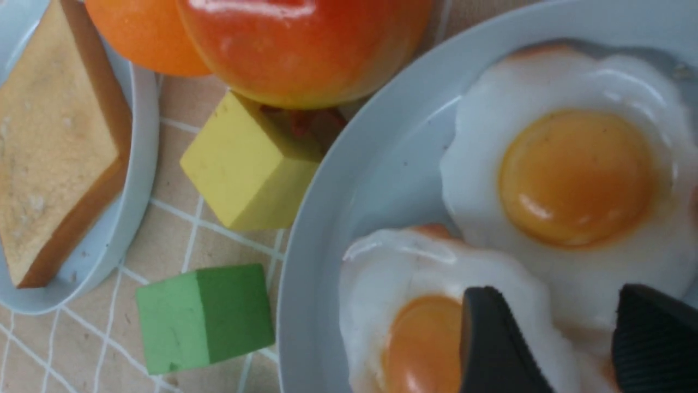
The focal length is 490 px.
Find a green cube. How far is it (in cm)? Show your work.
Position in the image: (204, 311)
Endpoints: (196, 271), (213, 363)
Size in pixels = √((213 - 196)² + (363 - 271)²) = 94 px
Physical size ≈ 3.5 cm
Depth = focal length × physical size / size in pixels = 490 × 3.5 / 94 = 18.2 cm
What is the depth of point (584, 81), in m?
0.146
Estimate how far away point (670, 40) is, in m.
0.133
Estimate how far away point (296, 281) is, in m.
0.193
